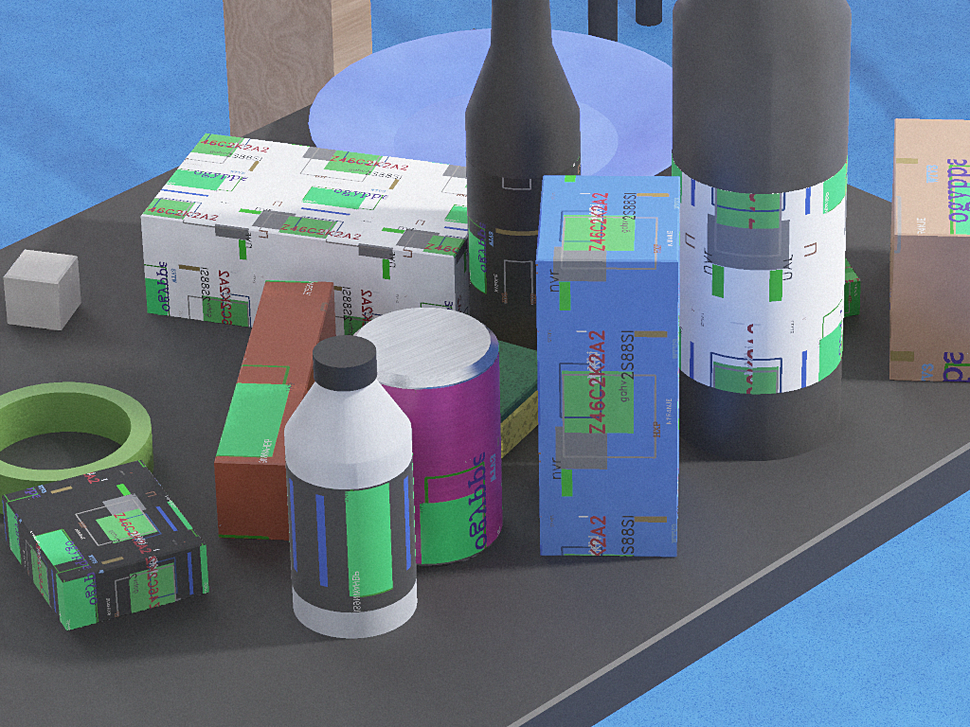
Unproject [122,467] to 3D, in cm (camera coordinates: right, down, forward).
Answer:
(-18.1, 5.2, 209.3)

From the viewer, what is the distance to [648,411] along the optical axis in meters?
2.024

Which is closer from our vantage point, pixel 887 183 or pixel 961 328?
pixel 961 328

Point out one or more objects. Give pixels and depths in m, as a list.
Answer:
- box [608,364]: 2.011 m

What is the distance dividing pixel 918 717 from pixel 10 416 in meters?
1.313

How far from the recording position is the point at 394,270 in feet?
7.287

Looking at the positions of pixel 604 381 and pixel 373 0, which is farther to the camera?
pixel 373 0

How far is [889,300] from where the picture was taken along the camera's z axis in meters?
2.275

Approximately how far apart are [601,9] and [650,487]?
1949mm

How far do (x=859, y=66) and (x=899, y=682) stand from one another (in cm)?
109.5

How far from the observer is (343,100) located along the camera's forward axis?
246.1 cm

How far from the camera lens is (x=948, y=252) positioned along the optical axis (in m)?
2.165

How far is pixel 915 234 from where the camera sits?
7.093 ft

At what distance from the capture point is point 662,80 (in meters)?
2.472

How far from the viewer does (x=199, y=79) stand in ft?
14.085

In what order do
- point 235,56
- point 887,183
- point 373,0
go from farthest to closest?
point 373,0 > point 887,183 > point 235,56

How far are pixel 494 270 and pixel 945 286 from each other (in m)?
0.235

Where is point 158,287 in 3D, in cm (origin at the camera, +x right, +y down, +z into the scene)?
(-17.7, -4.1, 227.2)
